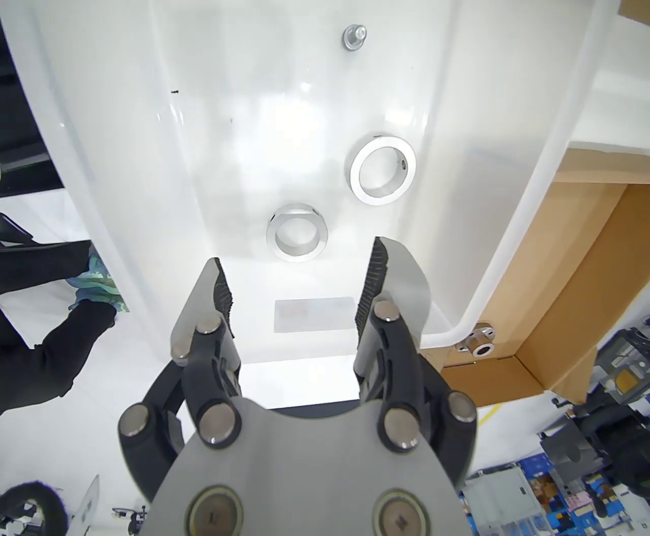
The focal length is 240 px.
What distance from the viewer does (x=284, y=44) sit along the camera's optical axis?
0.452 ft

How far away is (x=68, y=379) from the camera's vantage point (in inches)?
27.27

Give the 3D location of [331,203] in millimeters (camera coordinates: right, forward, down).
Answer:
(14, 200, -47)

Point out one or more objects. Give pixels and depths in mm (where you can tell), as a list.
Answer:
- small ring [296,233]
- big ring [382,168]
- glossy white tray [203,126]: 160 mm

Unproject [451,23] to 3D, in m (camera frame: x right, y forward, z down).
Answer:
(0.086, 0.136, -0.147)

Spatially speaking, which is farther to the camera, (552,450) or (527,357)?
(552,450)

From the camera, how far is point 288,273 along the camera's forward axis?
9.40 inches

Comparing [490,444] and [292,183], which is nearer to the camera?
[292,183]

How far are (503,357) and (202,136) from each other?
0.498 m

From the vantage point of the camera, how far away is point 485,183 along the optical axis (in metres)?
0.133

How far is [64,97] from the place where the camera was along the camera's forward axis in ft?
0.251

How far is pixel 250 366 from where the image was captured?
12.63 inches

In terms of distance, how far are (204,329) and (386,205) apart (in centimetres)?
17.1

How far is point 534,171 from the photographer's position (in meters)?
0.099

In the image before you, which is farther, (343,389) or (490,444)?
(490,444)

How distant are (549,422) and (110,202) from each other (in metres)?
4.890

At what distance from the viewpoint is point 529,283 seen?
10.99 inches

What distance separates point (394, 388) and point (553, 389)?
1.489 ft
